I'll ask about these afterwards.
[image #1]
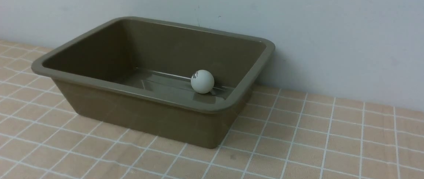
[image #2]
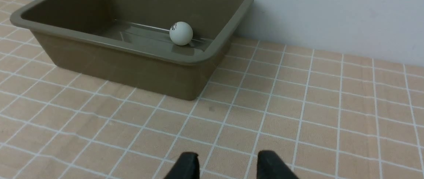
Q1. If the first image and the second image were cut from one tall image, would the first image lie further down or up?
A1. up

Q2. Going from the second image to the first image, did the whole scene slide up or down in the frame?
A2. down

